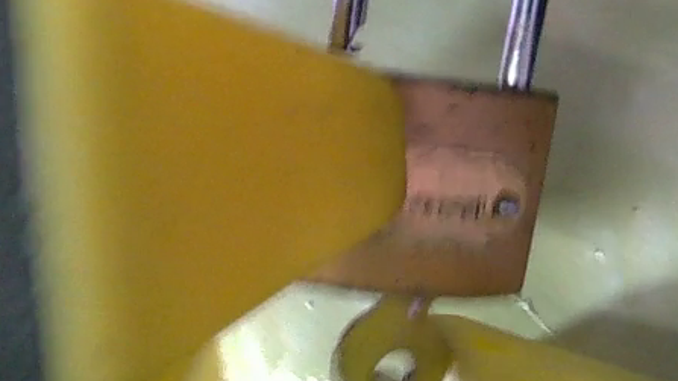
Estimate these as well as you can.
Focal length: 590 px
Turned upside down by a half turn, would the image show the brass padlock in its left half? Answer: yes
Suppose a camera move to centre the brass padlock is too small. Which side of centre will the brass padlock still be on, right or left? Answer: right
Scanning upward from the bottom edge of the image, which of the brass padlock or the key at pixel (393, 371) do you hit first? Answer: the key
